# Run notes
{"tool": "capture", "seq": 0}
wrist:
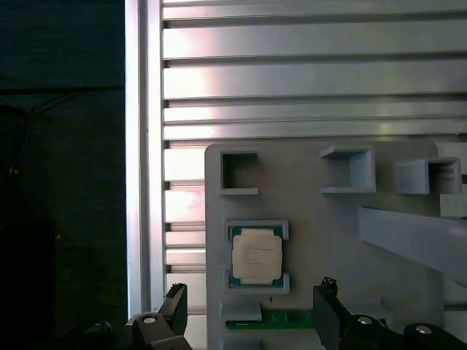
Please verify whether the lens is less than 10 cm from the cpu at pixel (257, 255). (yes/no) No.
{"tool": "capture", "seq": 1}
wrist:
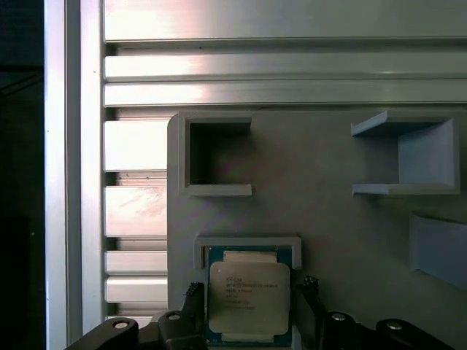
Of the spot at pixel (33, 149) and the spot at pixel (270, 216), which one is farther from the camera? The spot at pixel (33, 149).
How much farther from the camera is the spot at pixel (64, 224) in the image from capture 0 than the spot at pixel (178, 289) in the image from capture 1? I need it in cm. 96.2 cm.
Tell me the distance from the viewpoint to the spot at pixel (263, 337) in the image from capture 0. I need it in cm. 26.5 cm.
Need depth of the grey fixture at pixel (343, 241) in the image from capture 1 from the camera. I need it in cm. 16.8 cm.
